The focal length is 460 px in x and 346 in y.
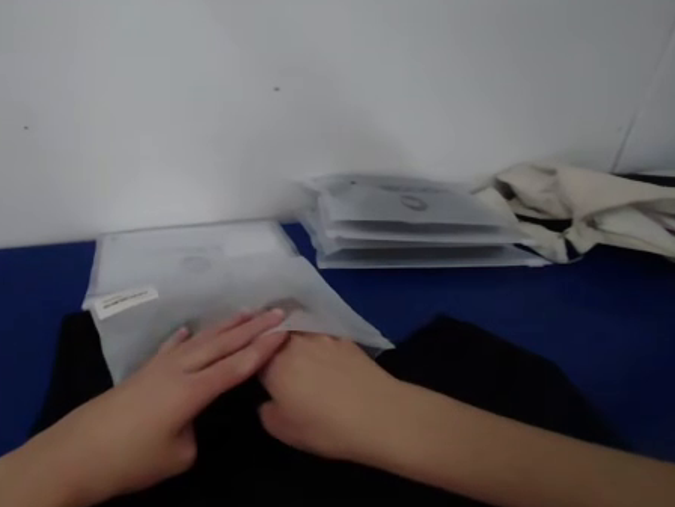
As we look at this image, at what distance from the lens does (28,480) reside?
22.8 centimetres

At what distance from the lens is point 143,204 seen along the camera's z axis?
46.8cm

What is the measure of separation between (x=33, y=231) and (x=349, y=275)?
327 millimetres

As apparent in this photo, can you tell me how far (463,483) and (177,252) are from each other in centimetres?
30.5

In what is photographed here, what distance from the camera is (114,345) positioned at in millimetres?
326

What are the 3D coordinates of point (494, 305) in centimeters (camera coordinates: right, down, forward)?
(12.4, 5.0, 49.5)

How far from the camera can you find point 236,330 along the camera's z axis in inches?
12.22

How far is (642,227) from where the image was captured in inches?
20.27

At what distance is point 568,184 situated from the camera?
0.530 meters

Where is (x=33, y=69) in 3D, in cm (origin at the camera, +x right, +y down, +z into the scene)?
(-25.6, -20.1, 31.8)

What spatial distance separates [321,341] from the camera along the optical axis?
0.323 metres

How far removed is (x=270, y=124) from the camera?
0.452m

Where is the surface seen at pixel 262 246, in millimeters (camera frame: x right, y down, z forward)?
(-73, -6, 483)

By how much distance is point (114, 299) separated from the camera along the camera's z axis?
1.185 ft
